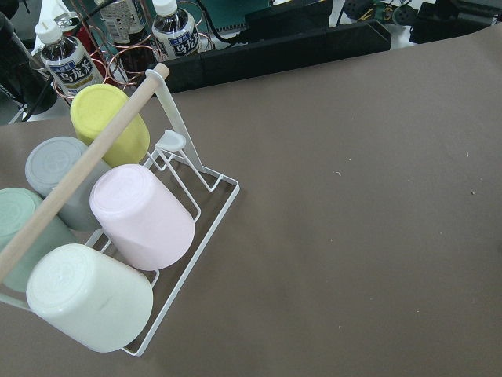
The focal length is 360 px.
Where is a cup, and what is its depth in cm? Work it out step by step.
Location: (143, 219)
Opposite edges: (107, 173), (177, 260)
Span in the image = √((177 - 107)² + (260 - 173)²) = 112 px
Actual span ≈ 10.0 cm
Distance from the camera = focal length × actual span / span in the image = 360 × 10.0 / 112 = 32.1 cm
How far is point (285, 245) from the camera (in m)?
0.428
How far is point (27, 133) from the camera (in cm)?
54.4
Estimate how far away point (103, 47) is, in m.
0.642
